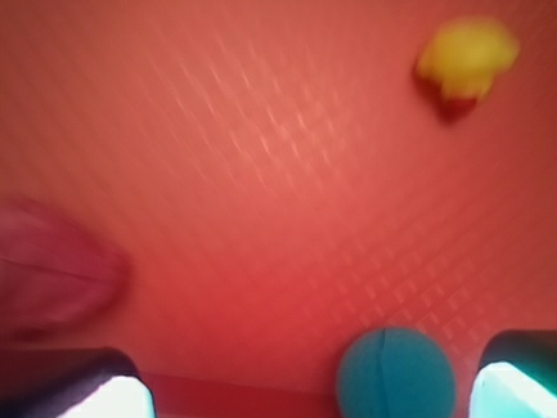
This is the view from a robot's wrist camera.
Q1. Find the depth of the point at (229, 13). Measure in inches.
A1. 6.8 in or so.

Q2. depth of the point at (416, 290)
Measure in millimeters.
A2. I'd estimate 175 mm.

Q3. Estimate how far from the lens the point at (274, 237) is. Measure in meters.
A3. About 0.169 m from the camera.

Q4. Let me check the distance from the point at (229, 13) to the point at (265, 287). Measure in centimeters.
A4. roughly 11.1 cm

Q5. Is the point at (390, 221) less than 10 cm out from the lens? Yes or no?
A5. no

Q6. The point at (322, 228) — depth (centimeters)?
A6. Looks like 17.2 cm.

